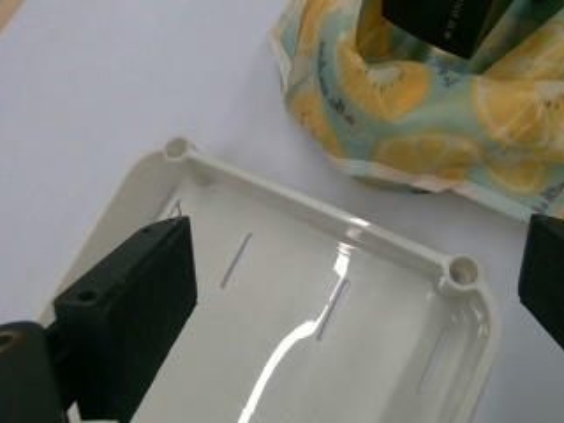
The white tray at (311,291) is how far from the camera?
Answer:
Around 0.209 m
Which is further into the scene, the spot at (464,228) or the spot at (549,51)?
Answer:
The spot at (464,228)
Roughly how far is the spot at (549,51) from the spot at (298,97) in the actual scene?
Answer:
Around 0.116 m
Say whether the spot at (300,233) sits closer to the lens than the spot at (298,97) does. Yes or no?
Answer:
No
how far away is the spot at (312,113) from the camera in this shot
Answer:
Around 0.171 m
